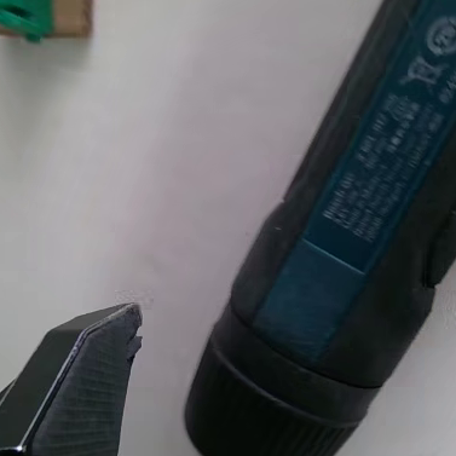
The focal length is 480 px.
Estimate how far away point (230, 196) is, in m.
0.121
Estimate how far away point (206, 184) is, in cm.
12.2
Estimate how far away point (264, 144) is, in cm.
11.7
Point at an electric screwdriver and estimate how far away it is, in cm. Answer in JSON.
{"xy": [454, 81], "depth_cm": 8.2}
